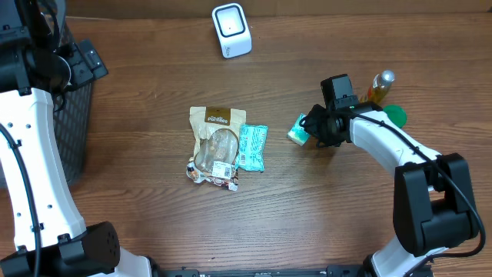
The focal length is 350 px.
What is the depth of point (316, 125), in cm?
83.1
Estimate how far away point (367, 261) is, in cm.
71.1
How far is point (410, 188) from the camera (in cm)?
45.8
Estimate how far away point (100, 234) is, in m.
0.444
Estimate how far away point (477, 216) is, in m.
0.465
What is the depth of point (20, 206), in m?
0.387
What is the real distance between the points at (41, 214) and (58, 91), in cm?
25.4
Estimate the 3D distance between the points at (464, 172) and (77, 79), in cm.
59.2
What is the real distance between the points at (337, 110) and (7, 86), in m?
0.530
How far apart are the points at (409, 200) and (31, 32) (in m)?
0.529
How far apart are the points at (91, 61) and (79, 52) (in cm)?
2.7
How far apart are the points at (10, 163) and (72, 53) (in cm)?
24.4
